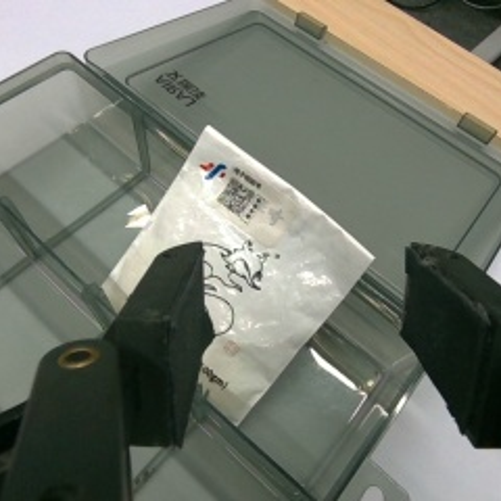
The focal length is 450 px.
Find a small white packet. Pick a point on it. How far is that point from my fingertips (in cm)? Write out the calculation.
Where the fingertips would meet: pixel (302, 284), depth ≈ 11.2 cm
Small white packet: pixel (287, 264), depth ≈ 16.1 cm
Forward = object depth - fingertip depth = 16.1 - 11.2 = 4.9 cm
Right of the fingertips ≈ -0.1 cm
Down from the fingertips ≈ -0.4 cm
Total distance = sqrt(forward^2 + right^2 + down^2) = sqrt(4.9^2 + (-0.1)^2 + (-0.4)^2) = 4.9 cm
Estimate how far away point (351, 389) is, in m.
0.181
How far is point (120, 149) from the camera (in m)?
0.221
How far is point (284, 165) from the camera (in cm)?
22.2
